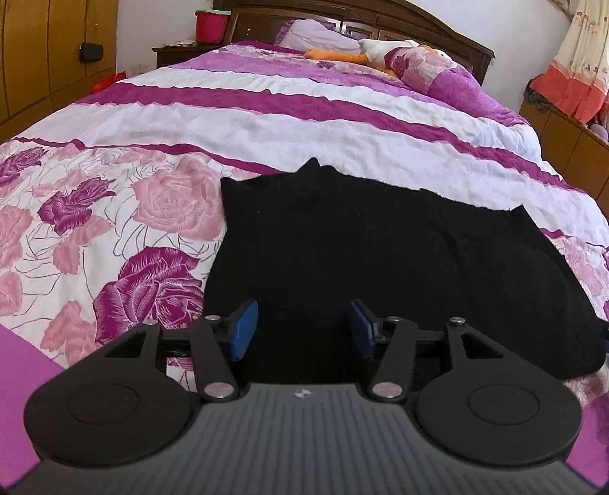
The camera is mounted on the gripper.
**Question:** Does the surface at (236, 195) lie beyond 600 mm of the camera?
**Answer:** Nope.

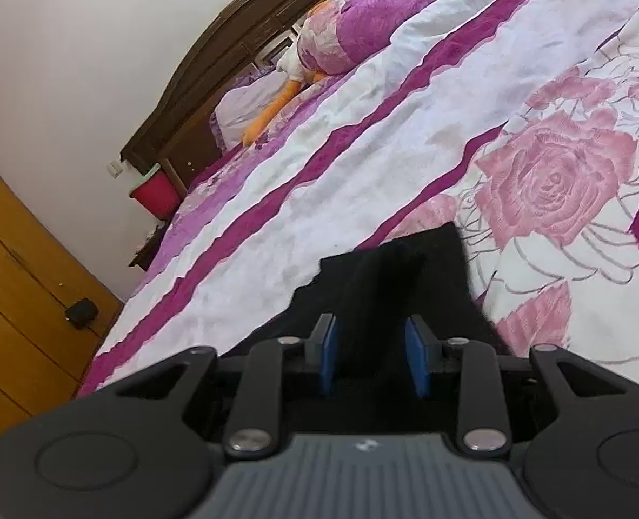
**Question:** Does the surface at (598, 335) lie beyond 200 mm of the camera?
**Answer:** Nope.

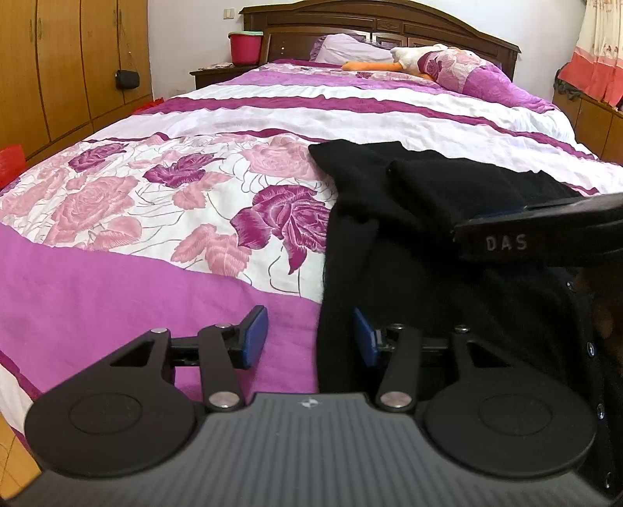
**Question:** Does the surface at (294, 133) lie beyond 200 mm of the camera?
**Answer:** Yep.

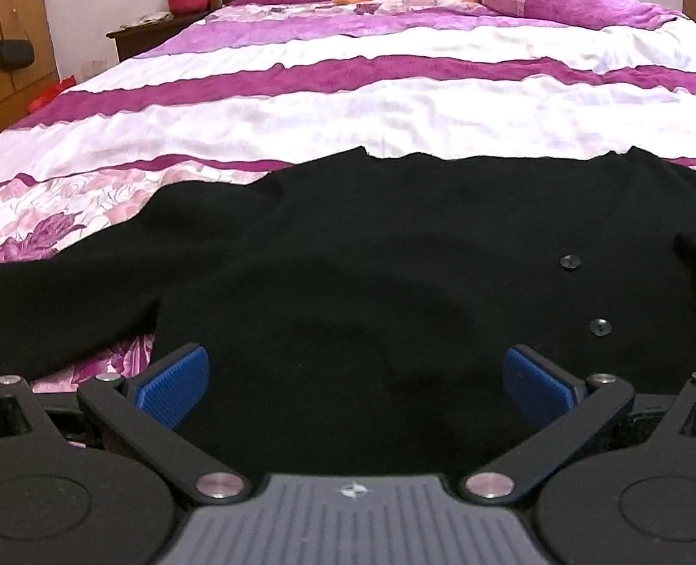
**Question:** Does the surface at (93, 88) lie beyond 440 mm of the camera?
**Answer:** Yep.

